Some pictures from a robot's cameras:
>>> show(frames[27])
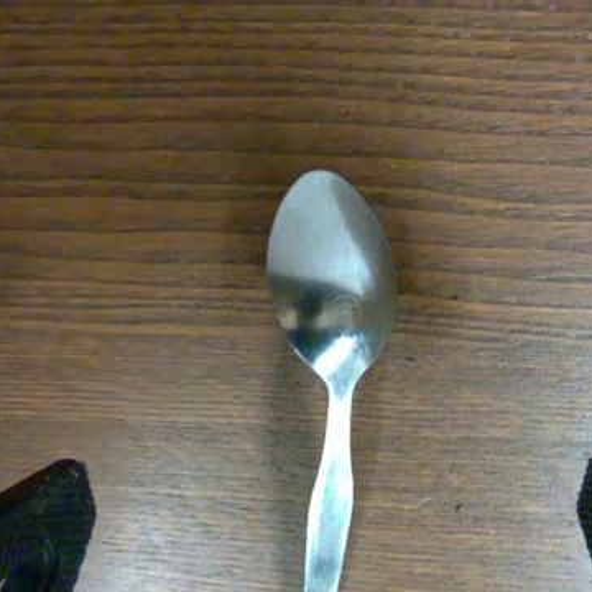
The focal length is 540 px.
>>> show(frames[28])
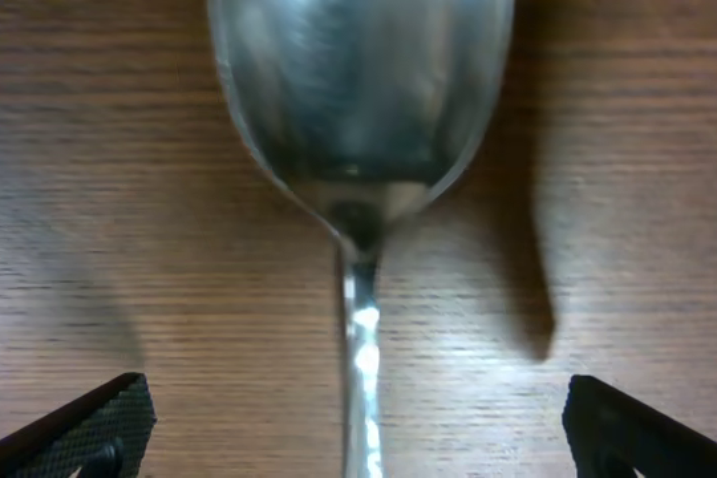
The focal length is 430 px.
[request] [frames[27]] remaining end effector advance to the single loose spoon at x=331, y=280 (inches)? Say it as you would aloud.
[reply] One inch
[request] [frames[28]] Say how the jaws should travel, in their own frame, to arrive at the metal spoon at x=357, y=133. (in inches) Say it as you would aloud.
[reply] Right: zero inches, up: two inches, back: zero inches
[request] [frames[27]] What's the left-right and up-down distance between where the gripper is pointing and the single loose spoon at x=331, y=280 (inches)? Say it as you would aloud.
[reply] Left: zero inches, up: one inch
